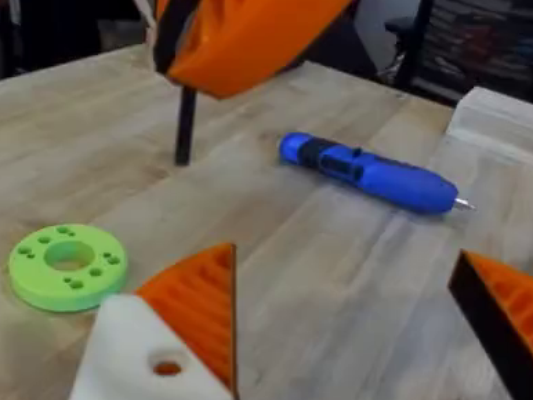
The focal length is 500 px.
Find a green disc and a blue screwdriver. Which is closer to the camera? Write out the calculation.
Green disc: at (69, 265), depth ≈ 40.1 cm
Blue screwdriver: at (369, 171), depth ≈ 55.6 cm
Comparison: 40.1 < 55.6
Closer: green disc
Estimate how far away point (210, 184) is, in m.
0.54
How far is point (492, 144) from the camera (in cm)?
73.1
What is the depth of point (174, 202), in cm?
50.5
